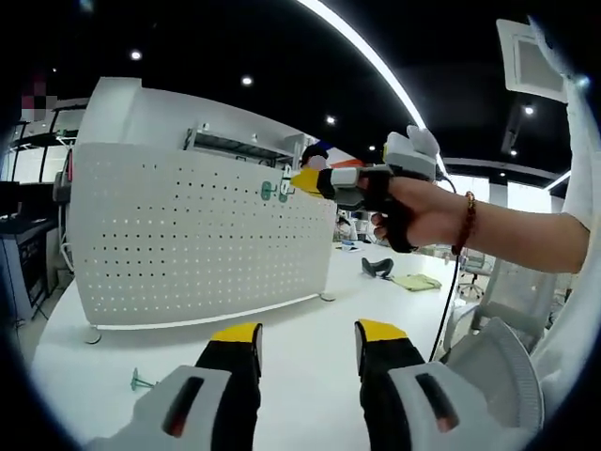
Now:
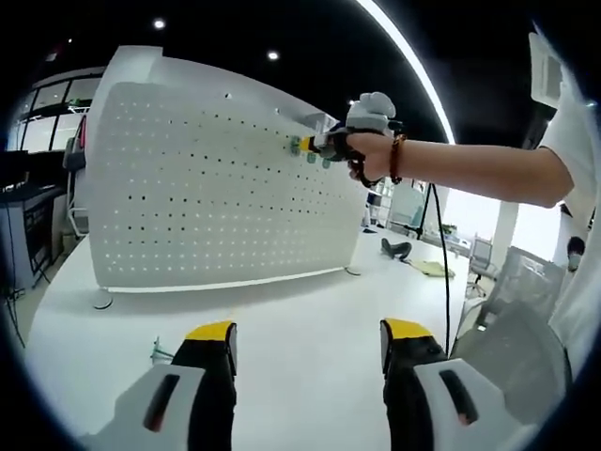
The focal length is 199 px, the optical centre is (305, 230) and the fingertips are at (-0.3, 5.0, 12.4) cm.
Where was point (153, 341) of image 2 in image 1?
[133, 371]
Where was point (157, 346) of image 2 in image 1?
[136, 376]
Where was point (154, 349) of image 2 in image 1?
[134, 379]
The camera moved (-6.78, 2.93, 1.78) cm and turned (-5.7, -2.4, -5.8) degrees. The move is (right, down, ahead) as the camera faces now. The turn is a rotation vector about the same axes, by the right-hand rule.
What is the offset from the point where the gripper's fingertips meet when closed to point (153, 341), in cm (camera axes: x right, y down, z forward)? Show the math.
Match in image 1: (133, 371)
Lens distortion: too large to triangulate
Depth ~ 18.6 cm
Right of the camera ~ -21.4 cm
Down from the camera ~ 15.7 cm
From the fingertips = (right, down, depth) - fingertips = (-21.4, 15.7, 18.6) - (-0.3, 5.0, 12.4) = (-21.1, 10.7, 6.2) cm
Between the fingers? no
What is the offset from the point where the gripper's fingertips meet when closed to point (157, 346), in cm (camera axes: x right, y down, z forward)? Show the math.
Match in image 1: (136, 376)
Lens distortion: too large to triangulate
Depth ~ 16.8 cm
Right of the camera ~ -19.0 cm
Down from the camera ~ 14.9 cm
From the fingertips = (right, down, depth) - fingertips = (-19.0, 14.9, 16.8) - (-0.3, 5.0, 12.4) = (-18.7, 9.9, 4.4) cm
Between the fingers? no
